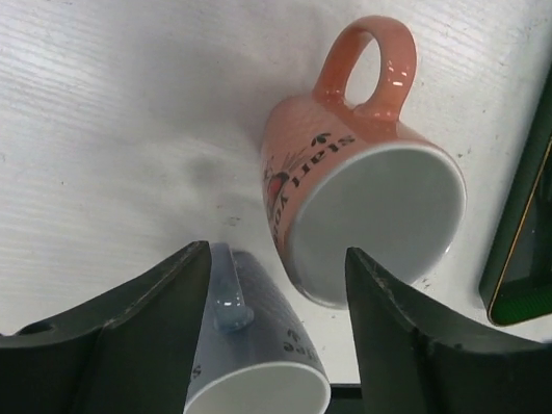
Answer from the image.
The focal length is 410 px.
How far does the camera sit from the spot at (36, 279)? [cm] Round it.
22 cm.
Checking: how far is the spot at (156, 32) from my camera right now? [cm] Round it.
17 cm.
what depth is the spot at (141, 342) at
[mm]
86 mm.
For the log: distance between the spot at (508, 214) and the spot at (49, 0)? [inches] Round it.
11 in.
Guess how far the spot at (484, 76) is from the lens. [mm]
218 mm.
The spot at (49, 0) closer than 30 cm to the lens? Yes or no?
Yes.
